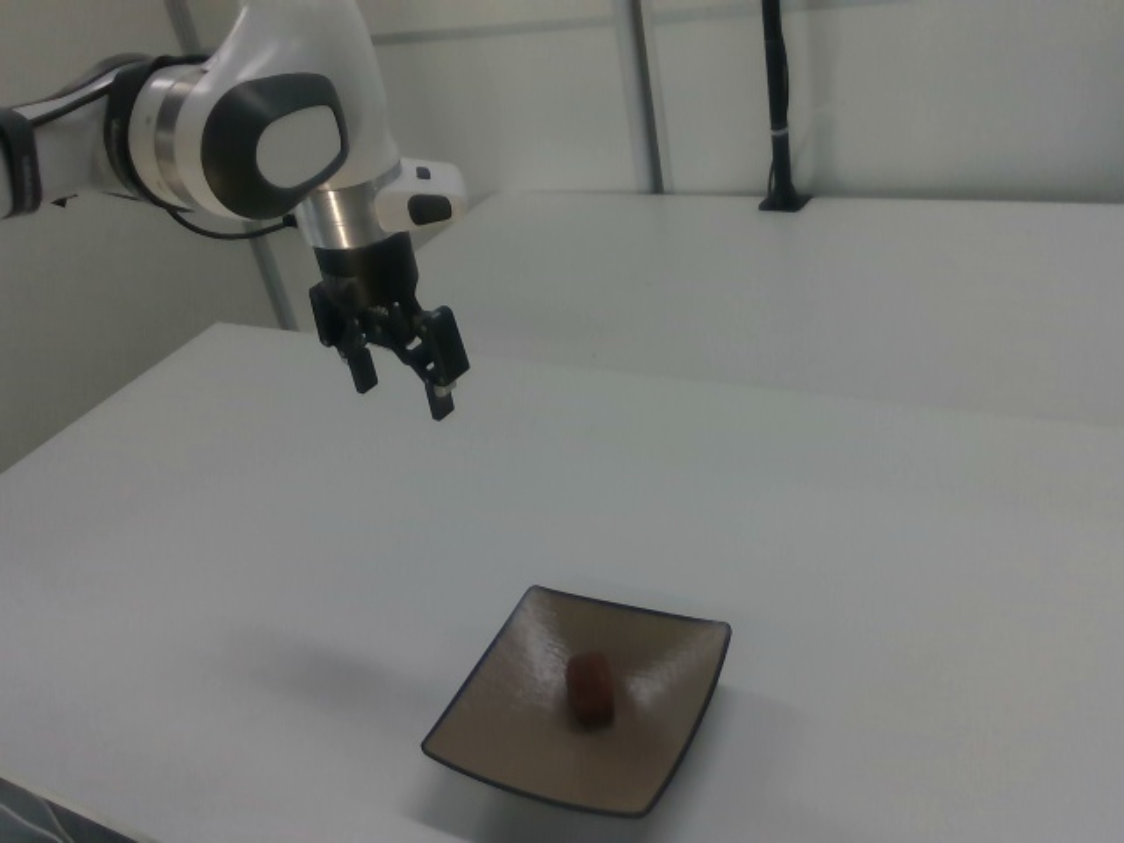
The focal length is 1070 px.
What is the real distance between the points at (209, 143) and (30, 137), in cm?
11.6
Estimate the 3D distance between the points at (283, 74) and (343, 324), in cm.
27.9
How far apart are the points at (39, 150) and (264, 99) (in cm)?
14.7
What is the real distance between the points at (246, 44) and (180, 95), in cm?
5.4
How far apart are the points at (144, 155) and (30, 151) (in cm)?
6.7
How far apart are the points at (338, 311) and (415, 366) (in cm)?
10.2
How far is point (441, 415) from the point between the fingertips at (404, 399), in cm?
4.9
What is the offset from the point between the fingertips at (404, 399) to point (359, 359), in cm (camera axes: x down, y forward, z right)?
-3.5, 0.4, -4.1
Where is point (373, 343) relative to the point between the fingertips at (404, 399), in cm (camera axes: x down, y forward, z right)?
-4.6, -4.0, -2.0
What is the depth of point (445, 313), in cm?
83.9
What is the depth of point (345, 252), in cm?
81.6
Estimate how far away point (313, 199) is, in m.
0.77
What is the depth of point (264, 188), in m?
0.68
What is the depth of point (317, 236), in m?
0.80
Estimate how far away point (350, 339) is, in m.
0.90
